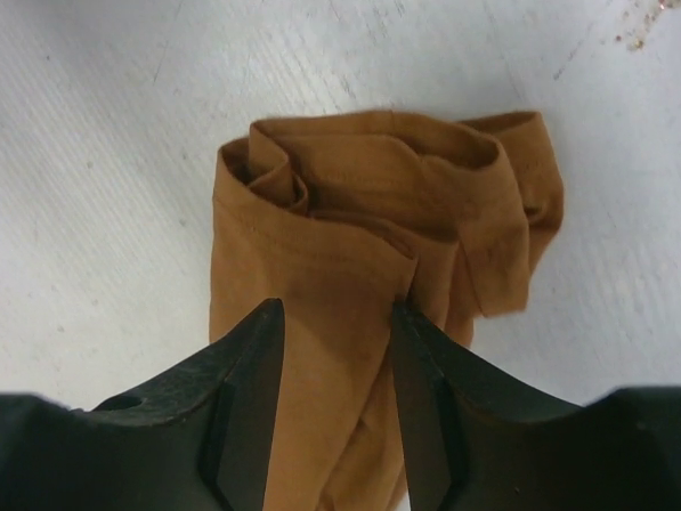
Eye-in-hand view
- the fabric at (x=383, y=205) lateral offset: right 15 mm
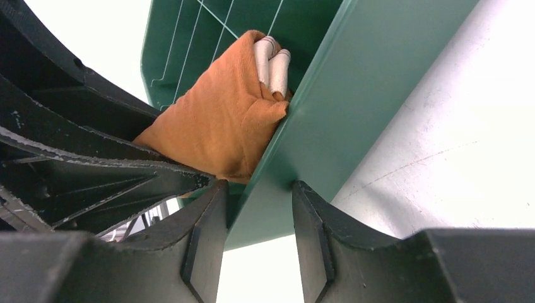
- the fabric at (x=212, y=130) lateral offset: left 20 mm
